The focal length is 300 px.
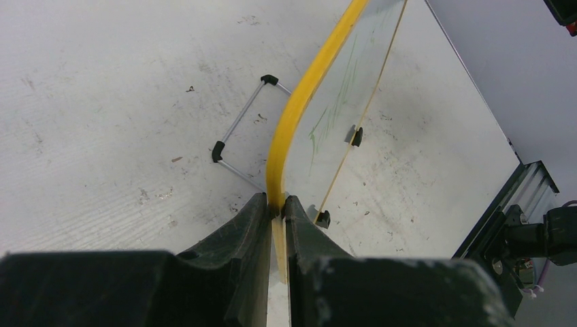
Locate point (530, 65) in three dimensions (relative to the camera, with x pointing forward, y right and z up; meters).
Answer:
(0.675, 0.566, 0.236)

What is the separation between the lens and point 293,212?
0.12 meters

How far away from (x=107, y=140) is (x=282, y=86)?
236mm

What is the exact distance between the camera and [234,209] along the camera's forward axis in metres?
0.35

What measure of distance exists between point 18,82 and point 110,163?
0.11m

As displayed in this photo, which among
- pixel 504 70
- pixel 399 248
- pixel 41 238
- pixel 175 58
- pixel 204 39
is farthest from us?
pixel 504 70

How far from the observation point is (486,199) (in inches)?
23.73

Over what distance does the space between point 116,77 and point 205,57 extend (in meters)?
0.11

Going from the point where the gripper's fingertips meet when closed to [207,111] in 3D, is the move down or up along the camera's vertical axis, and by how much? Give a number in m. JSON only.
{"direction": "up", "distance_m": 0.086}

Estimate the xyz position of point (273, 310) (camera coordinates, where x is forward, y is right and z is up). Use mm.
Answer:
(337, -16, -165)

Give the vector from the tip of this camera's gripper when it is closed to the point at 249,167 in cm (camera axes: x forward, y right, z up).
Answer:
(22.0, -4.2, 1.6)

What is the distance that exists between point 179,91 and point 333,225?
26.4 centimetres

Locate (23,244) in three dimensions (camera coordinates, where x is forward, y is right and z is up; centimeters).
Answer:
(25.0, -22.7, -6.7)

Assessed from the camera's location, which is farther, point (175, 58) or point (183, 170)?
point (175, 58)

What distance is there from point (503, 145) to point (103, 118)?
81.7 cm

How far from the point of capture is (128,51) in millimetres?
339

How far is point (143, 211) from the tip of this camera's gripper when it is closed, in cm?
20.9

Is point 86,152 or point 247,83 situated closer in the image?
point 86,152

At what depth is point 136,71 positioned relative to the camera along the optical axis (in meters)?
0.34

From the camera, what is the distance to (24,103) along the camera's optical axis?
0.913ft

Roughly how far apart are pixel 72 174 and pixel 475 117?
30.06 inches

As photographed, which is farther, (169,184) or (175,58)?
(175,58)

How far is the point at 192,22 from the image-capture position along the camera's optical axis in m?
0.39

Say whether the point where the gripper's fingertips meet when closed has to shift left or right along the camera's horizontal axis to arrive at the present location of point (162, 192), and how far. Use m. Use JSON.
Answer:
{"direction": "left", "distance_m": 0.128}

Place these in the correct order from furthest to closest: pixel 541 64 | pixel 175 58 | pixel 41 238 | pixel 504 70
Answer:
pixel 504 70, pixel 541 64, pixel 175 58, pixel 41 238

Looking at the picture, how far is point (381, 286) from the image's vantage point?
31 mm

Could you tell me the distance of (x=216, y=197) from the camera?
0.34 m
